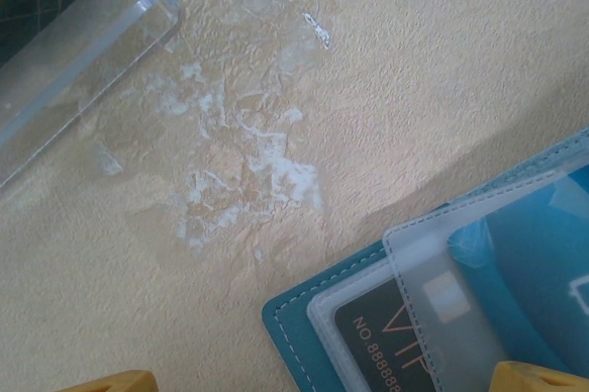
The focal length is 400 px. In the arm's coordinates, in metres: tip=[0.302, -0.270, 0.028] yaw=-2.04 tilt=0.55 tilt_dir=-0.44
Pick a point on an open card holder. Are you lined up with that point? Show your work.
Open card holder: at (301, 338)
Spot straight below the gripper: (320, 377)
Gap right in the picture ≈ -0.005 m
Gap up in the picture ≈ 0.009 m
Picture right, in the arm's axes = (cos(yaw), sin(yaw)) = (cos(-2.04), sin(-2.04)) = (-0.452, -0.892)
Picture up, in the arm's axes = (-sin(yaw), cos(yaw)) = (0.892, -0.452)
Move = gap right × picture right + gap up × picture up = -0.005 × (-0.452, -0.892) + 0.009 × (0.892, -0.452) = (0.010, 0.000) m
New position = tip + move = (0.302, -0.270) + (0.010, 0.000) = (0.312, -0.270) m
Distance to move = √(0.010² + 0.000²) = 0.010 m
Lined up (within 0.02 m)? 0.010 < 0.02, so yes
